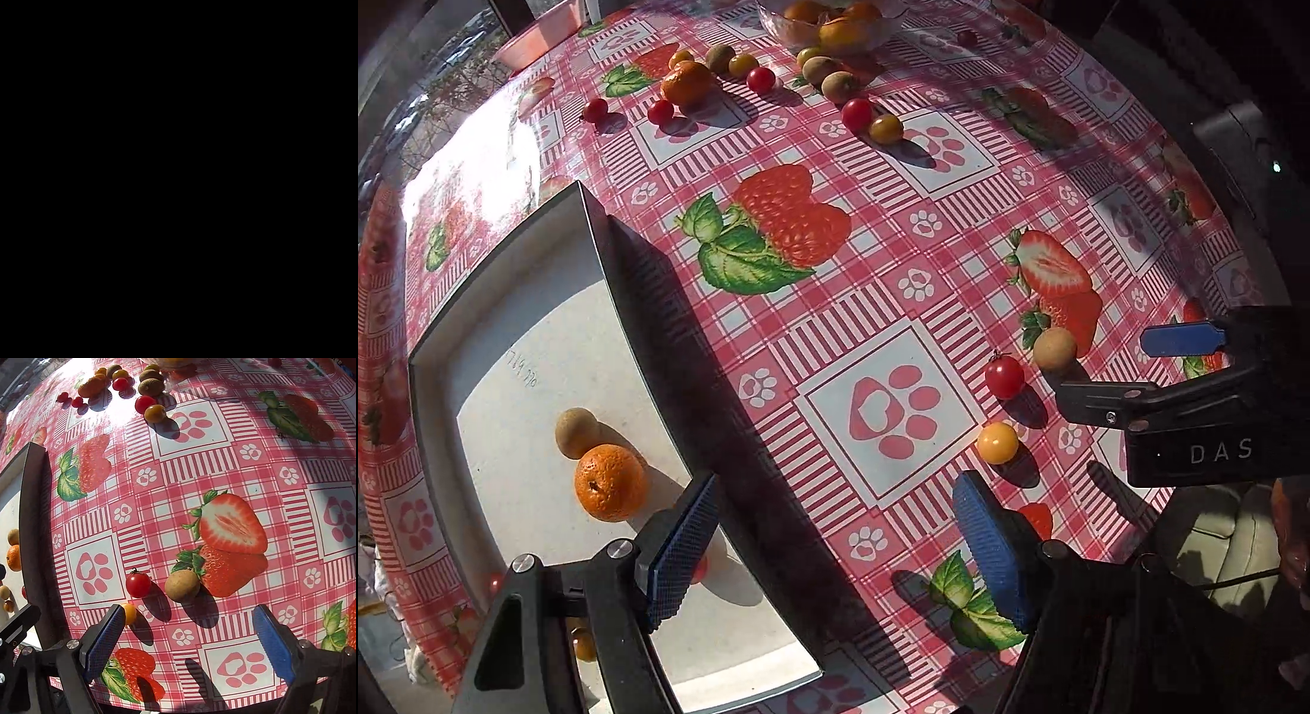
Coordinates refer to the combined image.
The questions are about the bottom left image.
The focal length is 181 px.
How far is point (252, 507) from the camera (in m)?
0.138
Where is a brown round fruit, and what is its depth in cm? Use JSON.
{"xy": [181, 588], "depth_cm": 13.0}
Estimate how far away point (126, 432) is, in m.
0.151
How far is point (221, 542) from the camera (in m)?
0.143
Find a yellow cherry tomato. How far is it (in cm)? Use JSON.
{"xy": [130, 613], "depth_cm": 14.8}
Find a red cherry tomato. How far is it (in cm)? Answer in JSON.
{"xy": [138, 584], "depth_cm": 13.7}
